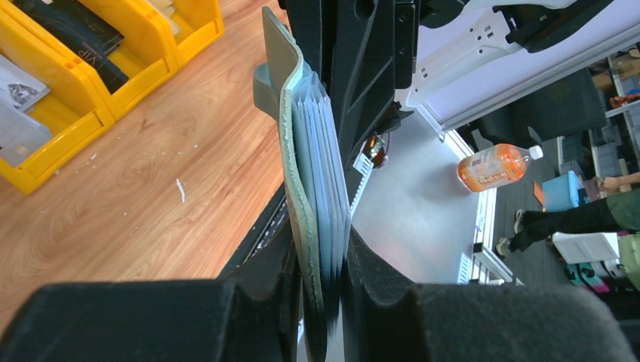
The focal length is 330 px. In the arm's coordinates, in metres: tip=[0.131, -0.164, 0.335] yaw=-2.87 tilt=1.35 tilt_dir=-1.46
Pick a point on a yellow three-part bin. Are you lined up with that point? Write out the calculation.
Yellow three-part bin: at (78, 109)
Going straight down, the gripper lands at: (165, 287)
Offset right in the image ~ -0.140 m
Offset up in the image ~ 0.185 m
Image right, in the arm's axes = (cos(yaw), sin(yaw)) = (cos(-2.87), sin(-2.87)) = (-0.963, -0.268)
Image up, in the arm's axes = (-sin(yaw), cos(yaw)) = (0.268, -0.963)
Move = offset right * image right + offset up * image up = -0.140 * (-0.963, -0.268) + 0.185 * (0.268, -0.963) = (0.184, -0.141) m
New position = tip + move = (0.131, -0.164) + (0.184, -0.141) = (0.315, -0.305) m
Distance to move = sqrt(0.184**2 + (-0.141)**2) = 0.232 m
Lined up (within 0.02 m)? 0.232 >= 0.02, so no
